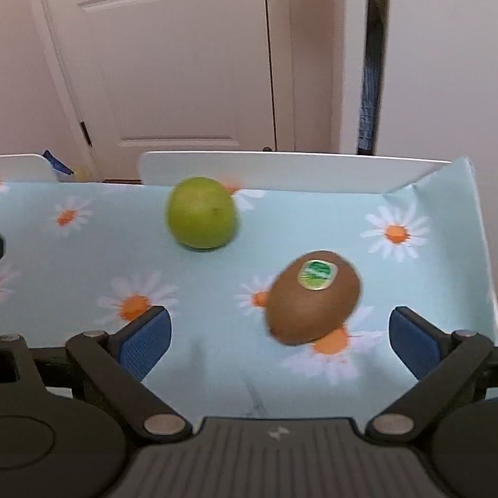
Would you mind estimating how wide the brown kiwi at (313, 295) is? Measure in inches. Tell me briefly.
Just about 2.5 inches.

Pick the farther one: the brown kiwi at (313, 295) or the light blue daisy cloth. Tell me briefly.
The light blue daisy cloth is the more distant one.

The brown kiwi at (313, 295) and the light blue daisy cloth at (94, 255): distance? Measure in inches. Tell me briefly.
Roughly 7.3 inches.

